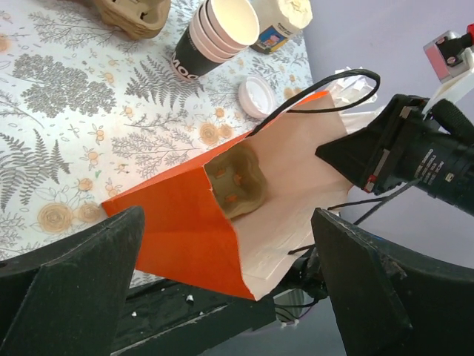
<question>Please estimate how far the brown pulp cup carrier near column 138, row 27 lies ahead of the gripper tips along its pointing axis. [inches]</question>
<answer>About 14.4 inches along the axis.</answer>
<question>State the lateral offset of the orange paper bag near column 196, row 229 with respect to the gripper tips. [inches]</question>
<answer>Around 1.1 inches to the left.</answer>
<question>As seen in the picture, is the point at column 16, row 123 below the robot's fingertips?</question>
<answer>No.</answer>
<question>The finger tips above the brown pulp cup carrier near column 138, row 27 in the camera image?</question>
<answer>No.</answer>
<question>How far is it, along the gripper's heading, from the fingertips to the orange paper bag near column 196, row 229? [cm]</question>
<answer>4.6 centimetres in the pointing direction.</answer>
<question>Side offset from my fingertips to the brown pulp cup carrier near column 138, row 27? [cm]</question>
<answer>13.8 centimetres to the left or so.</answer>
